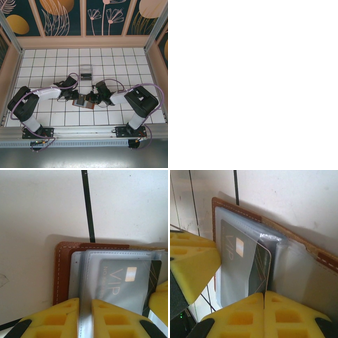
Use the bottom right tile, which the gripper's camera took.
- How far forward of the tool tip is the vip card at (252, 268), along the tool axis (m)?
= 0.014
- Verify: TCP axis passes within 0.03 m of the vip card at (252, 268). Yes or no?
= Yes.
